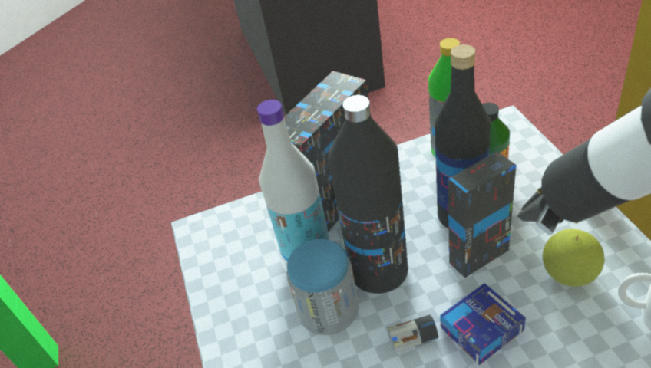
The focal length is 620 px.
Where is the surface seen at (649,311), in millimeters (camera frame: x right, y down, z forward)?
(410, 162, 791)

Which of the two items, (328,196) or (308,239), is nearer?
(308,239)

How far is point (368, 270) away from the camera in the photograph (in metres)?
0.869

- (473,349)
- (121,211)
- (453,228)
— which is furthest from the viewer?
(121,211)

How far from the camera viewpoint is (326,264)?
81.2cm

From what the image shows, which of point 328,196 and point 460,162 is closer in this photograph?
point 460,162

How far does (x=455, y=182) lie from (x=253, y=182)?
1677 mm

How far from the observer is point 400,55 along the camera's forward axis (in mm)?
2902

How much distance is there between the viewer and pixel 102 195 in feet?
8.166

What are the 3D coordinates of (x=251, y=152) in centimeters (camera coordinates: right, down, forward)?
(-30.2, -12.7, 254.8)

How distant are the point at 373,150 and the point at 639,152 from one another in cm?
35.0

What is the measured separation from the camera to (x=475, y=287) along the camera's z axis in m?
0.887

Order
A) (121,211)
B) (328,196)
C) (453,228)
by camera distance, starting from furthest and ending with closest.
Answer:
1. (121,211)
2. (328,196)
3. (453,228)

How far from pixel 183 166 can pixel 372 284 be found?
5.882 feet

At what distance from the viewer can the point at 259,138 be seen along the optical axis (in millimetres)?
2609

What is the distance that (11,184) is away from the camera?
262.8 cm

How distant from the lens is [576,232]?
2.764ft

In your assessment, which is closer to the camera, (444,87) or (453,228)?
(453,228)

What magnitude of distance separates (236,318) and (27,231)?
1.805 meters

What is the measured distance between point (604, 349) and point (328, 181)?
0.440 meters

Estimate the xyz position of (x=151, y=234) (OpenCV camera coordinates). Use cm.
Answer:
(-63.8, 18.7, 229.1)

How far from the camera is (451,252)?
0.902 meters

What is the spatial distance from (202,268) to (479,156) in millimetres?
460
